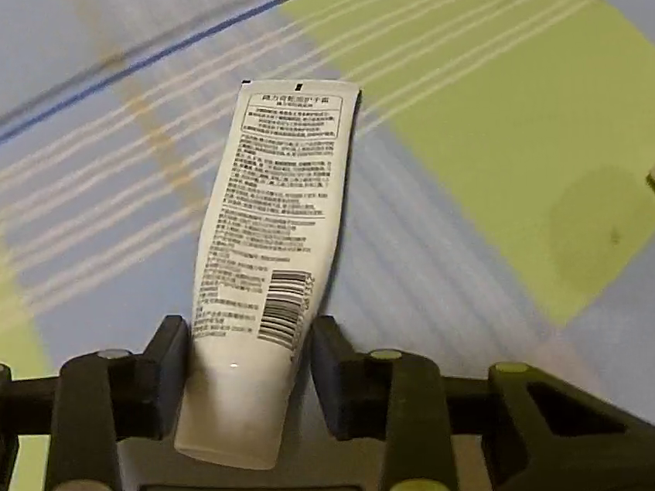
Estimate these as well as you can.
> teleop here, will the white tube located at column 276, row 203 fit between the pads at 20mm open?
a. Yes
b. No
b.
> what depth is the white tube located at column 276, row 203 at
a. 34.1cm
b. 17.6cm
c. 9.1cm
b.
